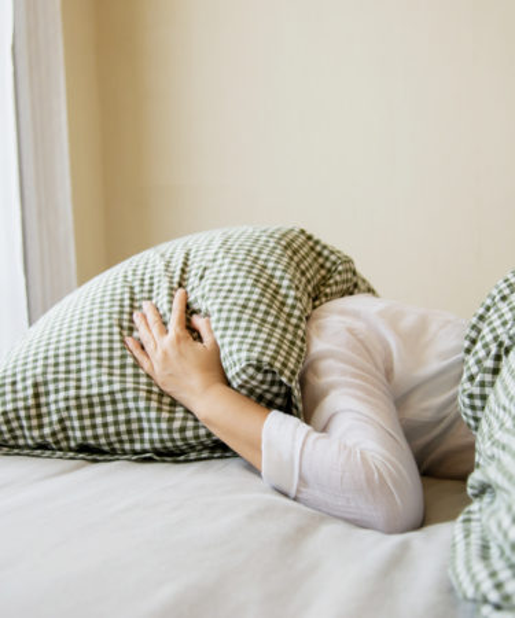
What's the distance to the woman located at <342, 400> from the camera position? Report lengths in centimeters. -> Approximately 149.8 centimeters.
